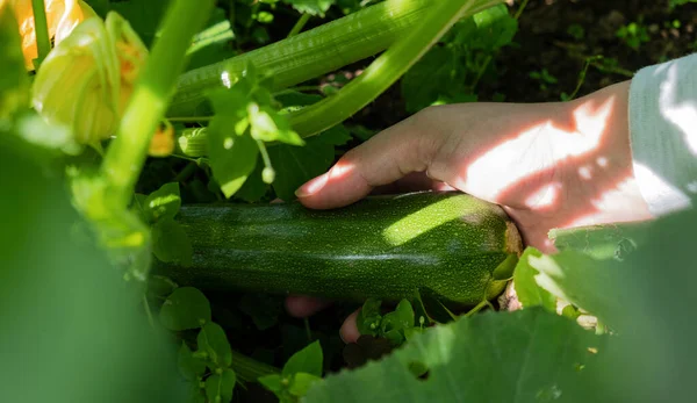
Q: For this image, determine the depth of the green zucchini at (353,247).
A: Somewhere near 471 mm.
Q: Depth check: which is nearer the camera, the point at (350,49) or the point at (320,194)?
A: The point at (350,49), I think.
Q: what depth is the point at (452,76) at
A: Roughly 546 mm.
